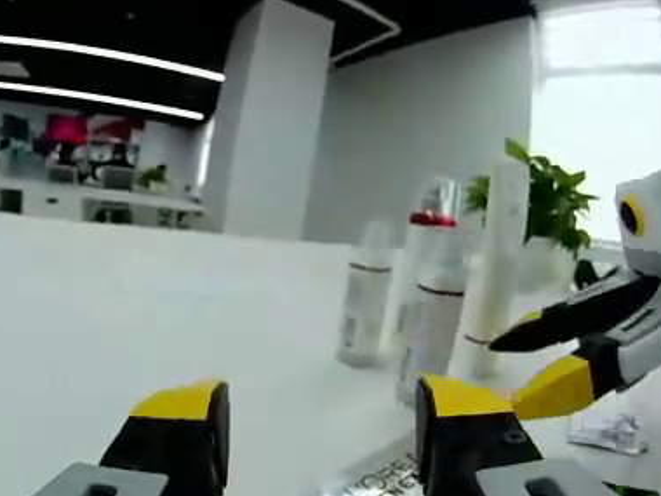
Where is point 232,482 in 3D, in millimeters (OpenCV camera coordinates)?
(-42, 106, 137)

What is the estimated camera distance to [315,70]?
2.822m

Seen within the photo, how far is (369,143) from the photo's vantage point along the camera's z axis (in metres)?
3.164

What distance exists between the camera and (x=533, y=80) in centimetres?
204.5

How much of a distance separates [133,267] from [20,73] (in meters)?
5.194

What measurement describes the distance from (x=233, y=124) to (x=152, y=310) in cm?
263.1

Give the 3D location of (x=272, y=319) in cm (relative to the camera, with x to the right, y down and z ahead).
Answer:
(-6.0, 7.4, 37.5)

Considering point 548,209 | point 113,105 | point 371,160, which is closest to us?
point 548,209

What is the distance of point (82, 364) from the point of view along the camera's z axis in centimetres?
19.7

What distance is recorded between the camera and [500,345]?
0.248 m

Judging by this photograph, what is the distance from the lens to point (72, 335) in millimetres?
232

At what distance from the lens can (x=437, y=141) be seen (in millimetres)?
2639

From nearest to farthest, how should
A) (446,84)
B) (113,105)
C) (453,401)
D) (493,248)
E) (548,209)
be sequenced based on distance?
(453,401) < (493,248) < (548,209) < (446,84) < (113,105)

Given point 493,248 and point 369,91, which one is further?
point 369,91

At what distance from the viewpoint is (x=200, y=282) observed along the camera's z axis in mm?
469

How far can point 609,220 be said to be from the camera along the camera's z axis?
1715mm

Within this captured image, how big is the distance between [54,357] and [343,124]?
349.5 centimetres

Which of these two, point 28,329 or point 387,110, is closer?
point 28,329

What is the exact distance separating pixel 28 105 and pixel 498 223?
5.484 m

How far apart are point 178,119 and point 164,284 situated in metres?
4.771

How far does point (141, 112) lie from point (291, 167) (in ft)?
9.257

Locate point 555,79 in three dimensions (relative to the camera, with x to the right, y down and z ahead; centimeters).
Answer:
(152.4, -107.2, 193.4)

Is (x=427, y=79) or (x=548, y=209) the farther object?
(x=427, y=79)
